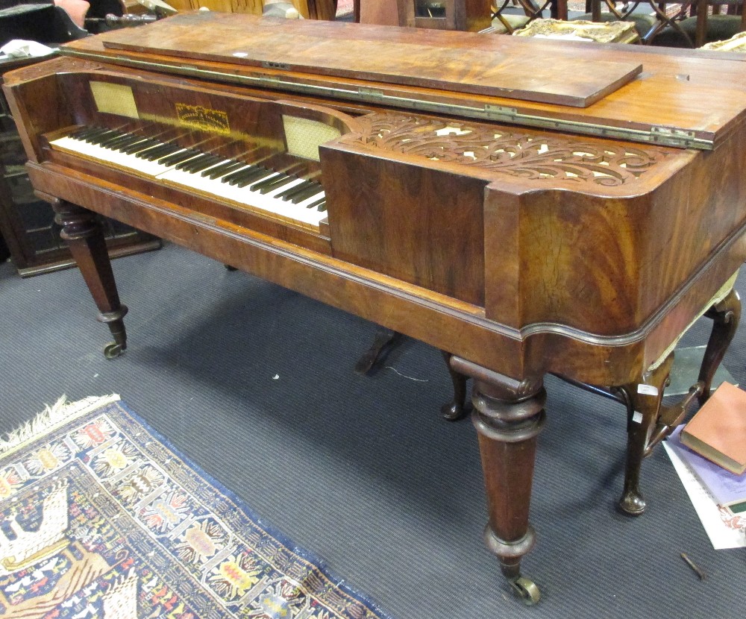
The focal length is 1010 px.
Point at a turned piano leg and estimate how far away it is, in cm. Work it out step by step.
Pixel: (506, 464)
Opposite edges: (500, 375), (527, 603)
Size in the image = √((527 - 500)² + (603 - 375)²) = 230 px
Actual size ≈ 51.5 cm
Depth = focal length × actual size / size in the image = 1010 × 51.5 / 230 = 226.2 cm
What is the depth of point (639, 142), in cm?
202.3
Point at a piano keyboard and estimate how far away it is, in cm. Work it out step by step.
Pixel: (201, 171)
Opposite edges: (49, 142), (324, 205)
Size in the image = √((324 - 49)² + (205 - 142)²) = 282 px
Actual size ≈ 75.4 cm
Depth = focal length × actual size / size in the image = 1010 × 75.4 / 282 = 270.0 cm
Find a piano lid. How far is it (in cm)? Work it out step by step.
Pixel: (380, 56)
Opposite edges: (107, 37), (626, 82)
Size in the image = √((626 - 107)² + (82 - 37)²) = 521 px
Actual size ≈ 130.9 cm
Depth = focal length × actual size / size in the image = 1010 × 130.9 / 521 = 253.8 cm
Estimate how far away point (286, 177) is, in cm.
258.2
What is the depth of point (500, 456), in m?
2.261
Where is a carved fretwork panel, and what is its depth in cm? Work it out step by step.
Pixel: (508, 149)
Opposite edges: (345, 136), (658, 162)
Size in the image = √((658 - 345)² + (162 - 136)²) = 314 px
Actual size ≈ 64.4 cm
Depth = focal length × actual size / size in the image = 1010 × 64.4 / 314 = 207.1 cm
